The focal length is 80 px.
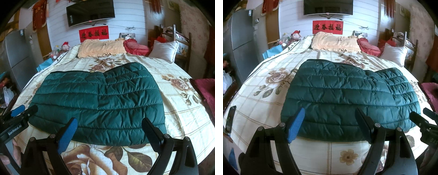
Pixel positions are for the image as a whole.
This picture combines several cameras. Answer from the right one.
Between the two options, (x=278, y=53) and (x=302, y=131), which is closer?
(x=302, y=131)

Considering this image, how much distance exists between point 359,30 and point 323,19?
0.613m

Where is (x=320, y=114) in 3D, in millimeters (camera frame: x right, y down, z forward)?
(-18, 53, 163)

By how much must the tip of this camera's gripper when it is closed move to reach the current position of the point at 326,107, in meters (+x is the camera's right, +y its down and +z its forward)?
(-0.007, 0.007, 0.039)

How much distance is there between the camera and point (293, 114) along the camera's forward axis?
0.528 feet

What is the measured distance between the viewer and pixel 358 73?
9.28 inches

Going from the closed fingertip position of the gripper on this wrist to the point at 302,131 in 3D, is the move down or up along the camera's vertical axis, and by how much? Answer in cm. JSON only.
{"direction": "down", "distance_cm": 5.8}

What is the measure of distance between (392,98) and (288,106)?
0.895 feet

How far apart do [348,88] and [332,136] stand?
0.115 meters

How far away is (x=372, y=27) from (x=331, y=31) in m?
0.709

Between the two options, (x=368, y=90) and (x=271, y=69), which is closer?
(x=368, y=90)

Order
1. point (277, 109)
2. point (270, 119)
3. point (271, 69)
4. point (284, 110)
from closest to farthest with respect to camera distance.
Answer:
point (284, 110)
point (270, 119)
point (277, 109)
point (271, 69)

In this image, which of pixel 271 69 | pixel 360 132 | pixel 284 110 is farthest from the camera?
pixel 271 69

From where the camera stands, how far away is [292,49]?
0.857 metres

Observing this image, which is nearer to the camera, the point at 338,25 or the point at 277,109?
the point at 277,109

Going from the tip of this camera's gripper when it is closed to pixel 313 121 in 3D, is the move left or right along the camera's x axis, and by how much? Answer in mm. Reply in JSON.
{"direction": "left", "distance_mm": 33}

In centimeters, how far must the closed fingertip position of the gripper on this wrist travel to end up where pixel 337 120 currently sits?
4.1

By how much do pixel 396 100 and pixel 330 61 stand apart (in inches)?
10.13

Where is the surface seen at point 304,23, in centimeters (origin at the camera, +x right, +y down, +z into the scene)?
(-41.3, -106.9, 100.4)

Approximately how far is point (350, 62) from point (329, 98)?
45.5cm

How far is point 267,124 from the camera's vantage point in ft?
0.639

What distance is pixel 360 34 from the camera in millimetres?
1087

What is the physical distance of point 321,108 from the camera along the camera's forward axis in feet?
0.556

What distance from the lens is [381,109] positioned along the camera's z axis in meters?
0.154

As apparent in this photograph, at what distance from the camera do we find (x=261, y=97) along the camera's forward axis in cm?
28.0

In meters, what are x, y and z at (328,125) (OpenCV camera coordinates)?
(-0.001, 0.073, 0.153)

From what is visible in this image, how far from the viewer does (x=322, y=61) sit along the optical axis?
0.292m
